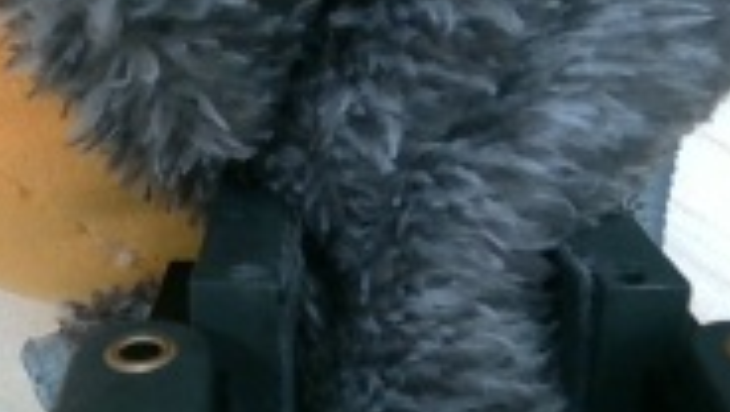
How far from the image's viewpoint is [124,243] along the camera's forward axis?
10.0 cm

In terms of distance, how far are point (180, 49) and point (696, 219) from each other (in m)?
0.149

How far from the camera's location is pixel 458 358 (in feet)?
0.260

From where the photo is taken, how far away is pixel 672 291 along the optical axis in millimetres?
75

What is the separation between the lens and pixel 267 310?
7.3 cm

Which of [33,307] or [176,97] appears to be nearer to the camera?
[176,97]

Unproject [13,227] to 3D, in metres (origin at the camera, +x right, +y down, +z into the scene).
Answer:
(-0.040, 0.002, 0.096)

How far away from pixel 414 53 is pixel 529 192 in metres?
0.017

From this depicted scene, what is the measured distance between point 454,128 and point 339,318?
0.021 m

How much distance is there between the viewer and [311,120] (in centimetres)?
8.5

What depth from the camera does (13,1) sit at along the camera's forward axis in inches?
2.83

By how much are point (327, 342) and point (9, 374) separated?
0.329ft

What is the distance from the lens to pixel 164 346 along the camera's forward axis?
0.071 metres

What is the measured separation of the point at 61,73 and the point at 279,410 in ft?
0.119

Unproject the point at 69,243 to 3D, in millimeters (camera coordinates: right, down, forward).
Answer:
(-34, 4, 99)

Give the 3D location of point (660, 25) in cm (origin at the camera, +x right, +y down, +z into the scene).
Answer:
(2.6, -1.6, 7.7)

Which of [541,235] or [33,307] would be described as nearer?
[541,235]

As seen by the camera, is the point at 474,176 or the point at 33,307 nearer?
the point at 474,176

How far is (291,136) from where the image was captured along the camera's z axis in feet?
0.285

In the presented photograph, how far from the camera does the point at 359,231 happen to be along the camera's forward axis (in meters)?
0.085
